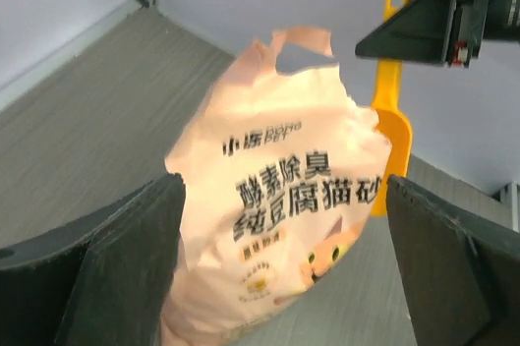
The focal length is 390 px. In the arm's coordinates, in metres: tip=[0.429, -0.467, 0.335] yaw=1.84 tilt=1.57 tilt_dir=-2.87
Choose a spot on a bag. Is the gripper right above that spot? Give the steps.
Bag: at (279, 160)
Going straight down, the gripper lands at: (196, 339)
Error right in the picture ≈ 0.030 m
Error up in the picture ≈ 0.098 m
Picture right, in the arm's axes = (cos(yaw), sin(yaw)) = (cos(1.84), sin(1.84)) = (-0.266, 0.964)
Picture up, in the arm's axes = (-sin(yaw), cos(yaw)) = (-0.964, -0.266)
Move = error right · picture right + error up · picture up = 0.030 · (-0.266, 0.964) + 0.098 · (-0.964, -0.266) = (-0.102, 0.003) m
New position = tip + move = (0.429, -0.467) + (-0.102, 0.003) = (0.327, -0.464) m
Length of the move = √((-0.102)² + 0.003²) = 0.102 m
Lined up (within 0.02 m)? 0.102 ≥ 0.02, so no
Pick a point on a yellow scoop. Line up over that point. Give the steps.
Yellow scoop: at (393, 124)
Going straight down, the gripper lands at: (196, 339)
Error right in the picture ≈ 0.144 m
Error up in the picture ≈ 0.166 m
Picture right, in the arm's axes = (cos(yaw), sin(yaw)) = (cos(1.84), sin(1.84)) = (-0.266, 0.964)
Picture up, in the arm's axes = (-sin(yaw), cos(yaw)) = (-0.964, -0.266)
Move = error right · picture right + error up · picture up = 0.144 · (-0.266, 0.964) + 0.166 · (-0.964, -0.266) = (-0.198, 0.095) m
New position = tip + move = (0.429, -0.467) + (-0.198, 0.095) = (0.231, -0.372) m
Length of the move = √((-0.198)² + 0.095²) = 0.220 m
Lined up before moving (within 0.02 m)? 0.220 ≥ 0.02, so no
